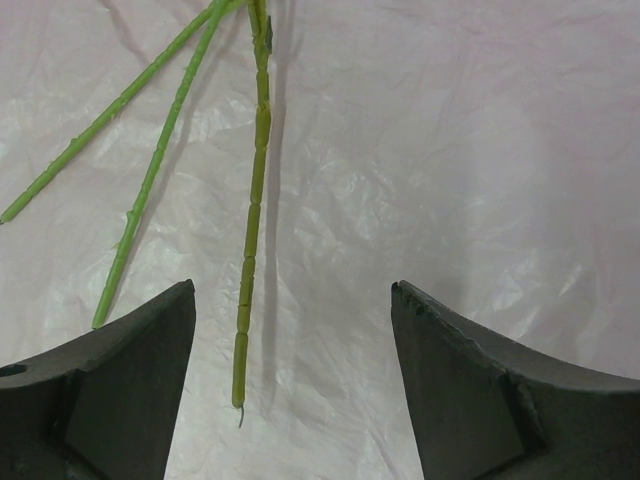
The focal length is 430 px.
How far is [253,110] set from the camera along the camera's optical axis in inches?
8.75

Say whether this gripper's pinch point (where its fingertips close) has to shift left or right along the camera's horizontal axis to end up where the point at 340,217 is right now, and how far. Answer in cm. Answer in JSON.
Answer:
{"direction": "right", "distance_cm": 2.0}

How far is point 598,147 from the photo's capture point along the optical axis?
0.190 meters

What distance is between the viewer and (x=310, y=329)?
20.6 cm

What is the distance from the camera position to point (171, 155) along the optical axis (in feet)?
0.738

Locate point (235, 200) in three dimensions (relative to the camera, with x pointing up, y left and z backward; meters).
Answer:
(0.020, 0.043, -0.218)

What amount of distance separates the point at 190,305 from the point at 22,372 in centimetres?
7.1

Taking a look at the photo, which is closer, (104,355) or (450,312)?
(104,355)

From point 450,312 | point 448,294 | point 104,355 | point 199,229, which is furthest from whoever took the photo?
point 199,229

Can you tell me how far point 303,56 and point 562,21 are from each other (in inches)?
4.82

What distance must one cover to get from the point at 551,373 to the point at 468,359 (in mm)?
15

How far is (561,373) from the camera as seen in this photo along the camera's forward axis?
7.4 centimetres

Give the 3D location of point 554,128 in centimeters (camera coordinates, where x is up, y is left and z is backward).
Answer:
(4.9, -10.3, -19.5)

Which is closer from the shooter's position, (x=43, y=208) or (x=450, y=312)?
(x=450, y=312)

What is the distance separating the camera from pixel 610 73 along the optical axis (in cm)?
19.6

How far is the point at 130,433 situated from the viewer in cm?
8.9

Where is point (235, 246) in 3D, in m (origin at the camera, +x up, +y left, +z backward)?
(-0.003, 0.043, -0.215)

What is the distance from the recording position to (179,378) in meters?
0.125

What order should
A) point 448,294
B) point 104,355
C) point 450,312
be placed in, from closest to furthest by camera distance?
1. point 104,355
2. point 450,312
3. point 448,294

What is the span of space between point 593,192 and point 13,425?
20.8cm

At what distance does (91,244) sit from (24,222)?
0.144 feet

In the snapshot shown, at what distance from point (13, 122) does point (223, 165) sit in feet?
0.427

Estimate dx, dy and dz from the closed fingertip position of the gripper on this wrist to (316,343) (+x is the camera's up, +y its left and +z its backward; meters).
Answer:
(-0.032, -0.008, -0.056)

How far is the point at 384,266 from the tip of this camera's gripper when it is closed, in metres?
0.067

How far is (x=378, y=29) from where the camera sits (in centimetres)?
22.0

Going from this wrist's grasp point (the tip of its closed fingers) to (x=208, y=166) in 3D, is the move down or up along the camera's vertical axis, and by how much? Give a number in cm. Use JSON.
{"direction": "up", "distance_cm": 5.5}
